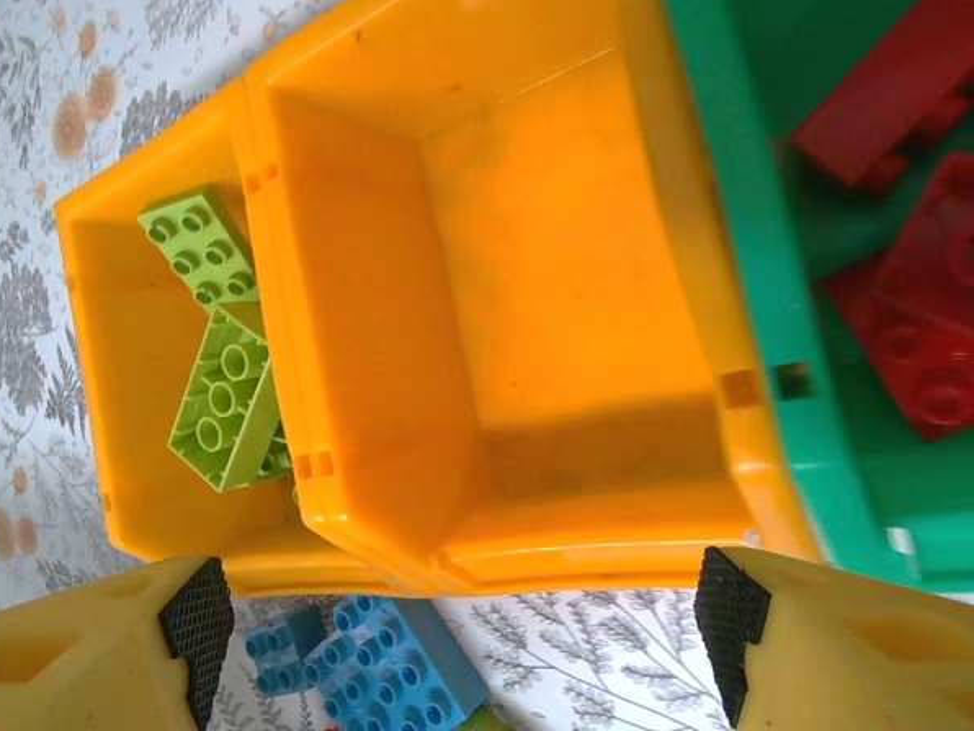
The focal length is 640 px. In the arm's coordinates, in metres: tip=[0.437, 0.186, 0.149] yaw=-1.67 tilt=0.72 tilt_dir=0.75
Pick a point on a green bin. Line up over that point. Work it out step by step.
Green bin: pixel (728, 192)
Spot straight below the gripper: (685, 450)
Offset right in the picture ~ 0.028 m
Offset up in the picture ~ 0.063 m
Picture right, in the arm's axes = (cos(yaw), sin(yaw)) = (cos(-1.67), sin(-1.67)) = (-0.099, -0.995)
Picture up, in the arm's axes = (-sin(yaw), cos(yaw)) = (0.995, -0.099)
Move = offset right * picture right + offset up * picture up = 0.028 * (-0.099, -0.995) + 0.063 * (0.995, -0.099) = (0.060, -0.034) m
New position = tip + move = (0.437, 0.186) + (0.060, -0.034) = (0.497, 0.152) m
Distance to move = sqrt(0.060**2 + (-0.034)**2) = 0.069 m
Lined up already (within 0.02 m)? 0.069 >= 0.02, so no
